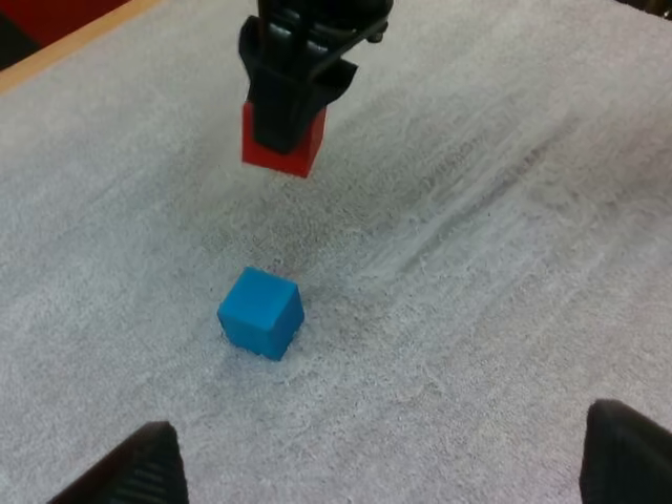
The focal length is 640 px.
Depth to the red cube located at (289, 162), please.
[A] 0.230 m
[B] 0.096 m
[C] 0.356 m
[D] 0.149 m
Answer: [C] 0.356 m
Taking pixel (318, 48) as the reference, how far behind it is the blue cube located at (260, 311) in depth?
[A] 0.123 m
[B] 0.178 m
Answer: [A] 0.123 m
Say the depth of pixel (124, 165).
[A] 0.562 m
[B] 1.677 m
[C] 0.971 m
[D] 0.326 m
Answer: [A] 0.562 m
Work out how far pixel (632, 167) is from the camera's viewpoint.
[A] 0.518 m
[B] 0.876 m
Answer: [A] 0.518 m
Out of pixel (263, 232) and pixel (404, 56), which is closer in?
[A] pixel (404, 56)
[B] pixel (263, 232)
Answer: [B] pixel (263, 232)
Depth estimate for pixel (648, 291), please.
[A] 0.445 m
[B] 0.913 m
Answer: [A] 0.445 m
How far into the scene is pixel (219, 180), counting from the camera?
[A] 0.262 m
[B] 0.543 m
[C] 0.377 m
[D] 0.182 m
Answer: [B] 0.543 m
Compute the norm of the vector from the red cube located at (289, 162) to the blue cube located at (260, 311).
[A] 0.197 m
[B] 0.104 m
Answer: [B] 0.104 m
